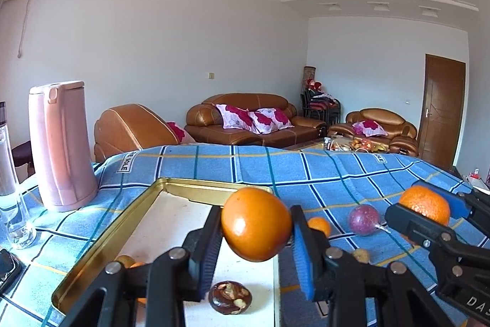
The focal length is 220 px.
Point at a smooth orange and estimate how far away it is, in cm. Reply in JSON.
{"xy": [255, 219], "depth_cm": 9.5}
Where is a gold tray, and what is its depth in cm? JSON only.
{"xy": [215, 193], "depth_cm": 35.2}
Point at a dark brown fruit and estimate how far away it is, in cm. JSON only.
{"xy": [229, 296], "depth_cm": 16.7}
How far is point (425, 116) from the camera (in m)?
3.100
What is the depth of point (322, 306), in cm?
18.0
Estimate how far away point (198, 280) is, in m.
0.067
